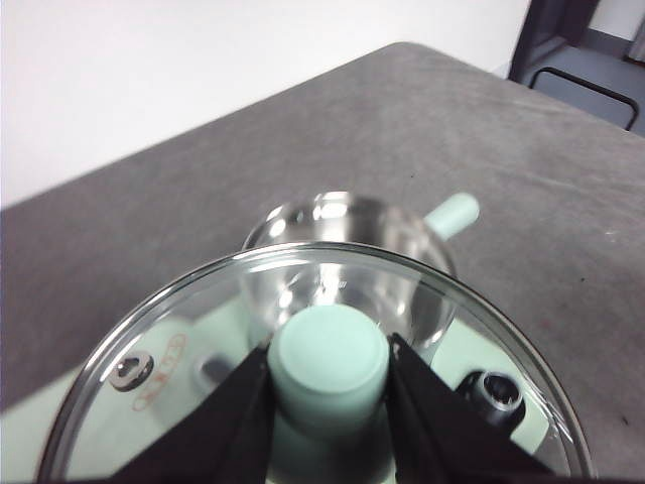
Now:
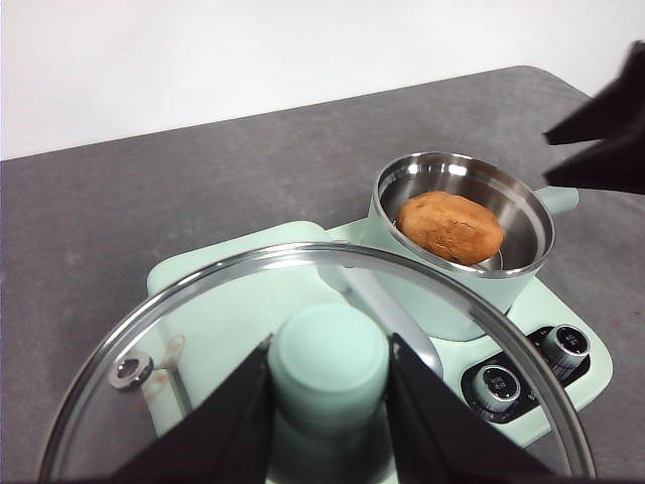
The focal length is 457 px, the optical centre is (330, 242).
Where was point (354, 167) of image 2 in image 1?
[233, 207]
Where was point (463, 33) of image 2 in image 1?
[325, 23]
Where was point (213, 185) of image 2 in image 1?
[59, 273]
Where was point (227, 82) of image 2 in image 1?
[53, 138]
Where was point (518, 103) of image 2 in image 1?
[400, 87]
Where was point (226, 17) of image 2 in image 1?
[25, 65]
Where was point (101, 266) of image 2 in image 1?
out of view
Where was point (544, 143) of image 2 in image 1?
[434, 128]
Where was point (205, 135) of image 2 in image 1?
[42, 208]
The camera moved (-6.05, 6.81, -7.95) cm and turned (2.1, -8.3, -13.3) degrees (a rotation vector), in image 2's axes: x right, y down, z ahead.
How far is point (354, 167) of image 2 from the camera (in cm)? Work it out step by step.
Same point in image 1: (233, 207)
Lens distortion: small
With the camera's turn undone = (233, 207) rotated by (-2.1, 8.3, 13.3) degrees = (309, 211)
Parallax in x = 309 - 354 = -45 px
Pixels from centre = 309 - 330 = -21 px
Depth = (focal length · move right - pixels from centre · move ahead) / parallax = (457 · (-6.05) - (-21) · (-7.95)) / (-45) = (-2764.85 - 166.95) / (-45) = -2931.8 / (-45) = 65.2 cm
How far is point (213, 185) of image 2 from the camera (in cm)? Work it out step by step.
Same point in image 1: (59, 273)
Lens distortion: small
With the camera's turn undone = (59, 273) rotated by (-2.1, 8.3, 13.3) degrees = (140, 235)
Parallax in x = 140 - 213 = -73 px
Pixels from centre = 140 - 330 = -190 px
Depth = (focal length · move right - pixels from centre · move ahead) / parallax = (457 · (-6.05) - (-190) · (-7.95)) / (-73) = (-2764.85 - 1510.5) / (-73) = -4275.35 / (-73) = 58.6 cm
